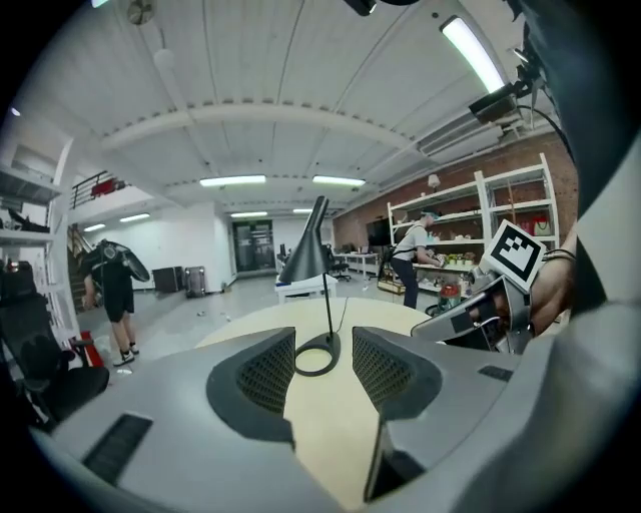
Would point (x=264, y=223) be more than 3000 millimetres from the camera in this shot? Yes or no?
yes
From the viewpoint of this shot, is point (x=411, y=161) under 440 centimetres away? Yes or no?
yes
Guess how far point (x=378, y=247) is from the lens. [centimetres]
It's 415.8 centimetres away.
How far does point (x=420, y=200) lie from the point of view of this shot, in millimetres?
Its depth is about 2453 millimetres.
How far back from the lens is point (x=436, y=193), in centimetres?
213.1 centimetres or so.
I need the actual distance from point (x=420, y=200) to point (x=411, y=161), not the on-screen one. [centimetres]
About 108.4 centimetres.
